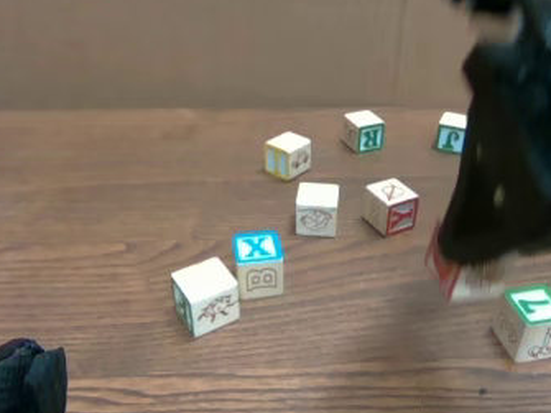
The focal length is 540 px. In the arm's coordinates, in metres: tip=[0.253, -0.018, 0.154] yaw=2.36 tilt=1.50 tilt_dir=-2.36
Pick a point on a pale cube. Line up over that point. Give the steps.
Pale cube: at (532, 318)
Spot straight below the gripper: below the picture
Offset right in the picture ≈ 0.131 m
Offset up in the picture ≈ 0.152 m
Picture right, in the arm's axes = (cos(yaw), sin(yaw)) = (cos(2.36), sin(2.36)) = (-0.710, 0.704)
Picture up, in the arm's axes = (-sin(yaw), cos(yaw)) = (-0.704, -0.710)
Move = offset right × picture right + offset up × picture up = 0.131 × (-0.710, 0.704) + 0.152 × (-0.704, -0.710) = (-0.200, -0.016) m
Target = tip + move = (0.253, -0.018) + (-0.200, -0.016) = (0.053, -0.034) m
Distance to move = √((-0.200)² + (-0.016)²) = 0.201 m
Lined up before moving (within 0.02 m)? 0.201 ≥ 0.02, so no
